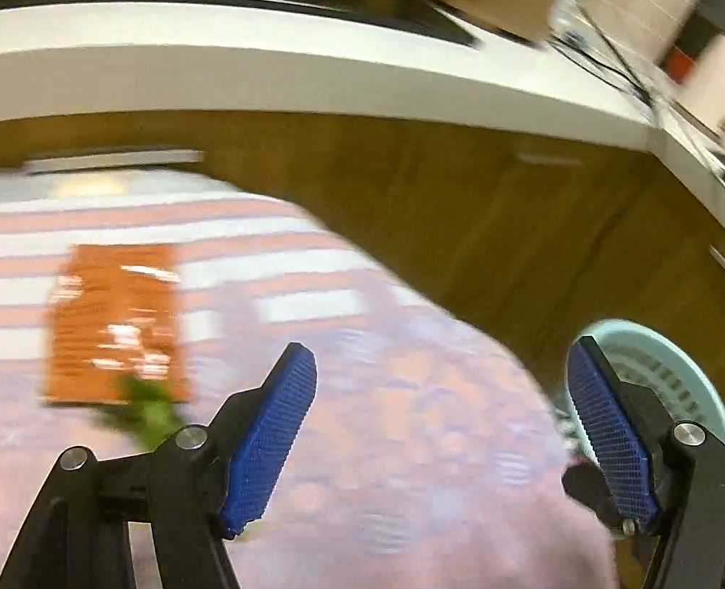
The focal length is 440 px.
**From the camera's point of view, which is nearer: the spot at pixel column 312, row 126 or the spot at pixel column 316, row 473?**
spot at pixel column 316, row 473

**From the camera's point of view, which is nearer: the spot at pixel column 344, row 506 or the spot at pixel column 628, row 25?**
spot at pixel column 344, row 506

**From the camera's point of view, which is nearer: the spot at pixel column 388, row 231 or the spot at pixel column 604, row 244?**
spot at pixel column 388, row 231

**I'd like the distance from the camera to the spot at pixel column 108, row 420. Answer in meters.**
0.197

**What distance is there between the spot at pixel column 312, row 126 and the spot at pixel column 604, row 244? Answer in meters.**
0.602

